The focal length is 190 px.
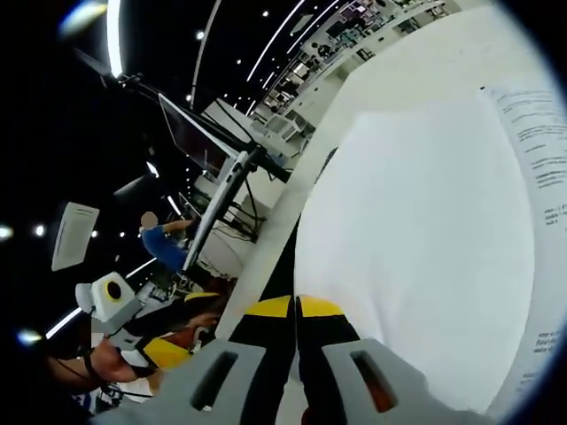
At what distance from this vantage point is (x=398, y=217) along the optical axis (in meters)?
0.138

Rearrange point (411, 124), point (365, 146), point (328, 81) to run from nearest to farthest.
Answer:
point (411, 124) → point (365, 146) → point (328, 81)

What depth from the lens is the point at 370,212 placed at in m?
0.171

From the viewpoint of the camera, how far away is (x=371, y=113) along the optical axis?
0.938 ft

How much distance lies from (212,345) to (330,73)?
9.096 ft

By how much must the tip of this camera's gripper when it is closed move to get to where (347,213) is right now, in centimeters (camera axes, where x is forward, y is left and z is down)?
(7.3, -5.8, -6.5)

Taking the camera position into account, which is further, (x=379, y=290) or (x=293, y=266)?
(x=293, y=266)

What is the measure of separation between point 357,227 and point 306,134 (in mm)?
3072

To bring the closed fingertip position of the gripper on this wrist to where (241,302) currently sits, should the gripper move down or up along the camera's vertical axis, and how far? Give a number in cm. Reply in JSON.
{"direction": "down", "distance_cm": 9.4}

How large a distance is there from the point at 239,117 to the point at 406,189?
185.38 inches

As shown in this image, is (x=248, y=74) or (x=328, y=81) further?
(x=248, y=74)

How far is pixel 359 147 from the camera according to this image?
255 millimetres

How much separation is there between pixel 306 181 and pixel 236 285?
0.263m

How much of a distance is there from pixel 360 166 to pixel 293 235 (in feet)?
0.463

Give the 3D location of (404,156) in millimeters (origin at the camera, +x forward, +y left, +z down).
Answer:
(164, -120, -64)

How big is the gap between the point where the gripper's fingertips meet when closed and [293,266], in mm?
112

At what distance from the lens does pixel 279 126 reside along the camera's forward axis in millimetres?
2888

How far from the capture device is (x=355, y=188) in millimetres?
211

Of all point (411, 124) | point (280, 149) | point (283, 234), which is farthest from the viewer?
point (280, 149)

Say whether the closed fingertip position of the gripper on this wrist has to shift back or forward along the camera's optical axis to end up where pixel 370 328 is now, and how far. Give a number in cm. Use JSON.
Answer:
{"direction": "back", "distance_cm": 2.1}

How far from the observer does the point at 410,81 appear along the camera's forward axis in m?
0.223

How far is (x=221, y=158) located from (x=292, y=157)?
322.3 cm

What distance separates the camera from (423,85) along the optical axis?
0.186 meters

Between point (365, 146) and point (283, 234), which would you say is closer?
point (365, 146)

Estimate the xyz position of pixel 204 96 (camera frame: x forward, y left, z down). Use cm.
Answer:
(346.8, 208.6, -291.5)

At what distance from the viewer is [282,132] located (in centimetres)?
297.8

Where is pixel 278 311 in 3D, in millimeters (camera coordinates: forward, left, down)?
(92, 7, 51)
